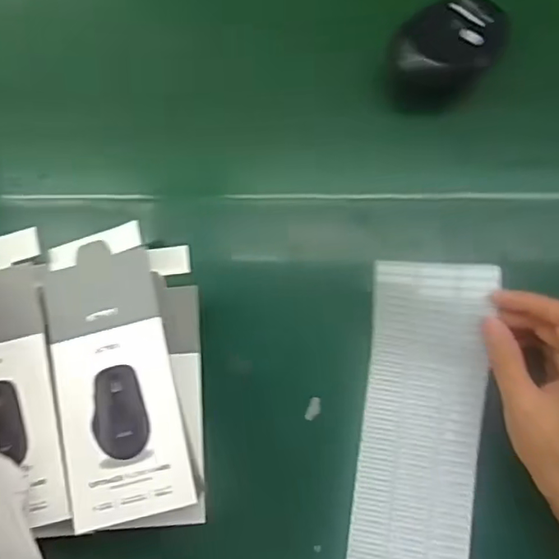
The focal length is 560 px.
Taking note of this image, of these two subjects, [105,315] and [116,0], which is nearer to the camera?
[105,315]

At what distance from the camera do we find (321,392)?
41.1 cm

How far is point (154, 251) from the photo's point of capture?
42.1cm

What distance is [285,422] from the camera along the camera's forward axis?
0.419m

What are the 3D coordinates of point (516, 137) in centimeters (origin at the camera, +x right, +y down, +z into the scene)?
(29.3, -17.5, 69.3)

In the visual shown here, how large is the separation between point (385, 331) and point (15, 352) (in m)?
0.241

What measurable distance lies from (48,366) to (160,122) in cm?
63.2

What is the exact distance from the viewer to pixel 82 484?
1.046 feet

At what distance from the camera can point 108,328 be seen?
33.7cm

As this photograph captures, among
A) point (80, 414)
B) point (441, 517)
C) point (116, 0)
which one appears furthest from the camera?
point (116, 0)

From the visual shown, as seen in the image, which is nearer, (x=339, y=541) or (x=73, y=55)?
(x=339, y=541)

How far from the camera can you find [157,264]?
16.55 inches

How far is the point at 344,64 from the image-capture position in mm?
841

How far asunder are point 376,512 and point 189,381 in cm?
16.0

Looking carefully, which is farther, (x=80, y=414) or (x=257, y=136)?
(x=257, y=136)

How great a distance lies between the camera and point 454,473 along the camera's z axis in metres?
0.391

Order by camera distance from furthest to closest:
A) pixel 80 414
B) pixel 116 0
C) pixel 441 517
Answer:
pixel 116 0 → pixel 441 517 → pixel 80 414

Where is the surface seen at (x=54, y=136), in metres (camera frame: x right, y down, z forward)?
(-0.340, -0.216, 0.847)

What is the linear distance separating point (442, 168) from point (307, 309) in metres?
0.462

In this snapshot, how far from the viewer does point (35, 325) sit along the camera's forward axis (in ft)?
1.124

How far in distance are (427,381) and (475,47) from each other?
0.247 m

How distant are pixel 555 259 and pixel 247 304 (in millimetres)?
241

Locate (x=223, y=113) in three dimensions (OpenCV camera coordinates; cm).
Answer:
(-9.0, -26.6, 89.5)
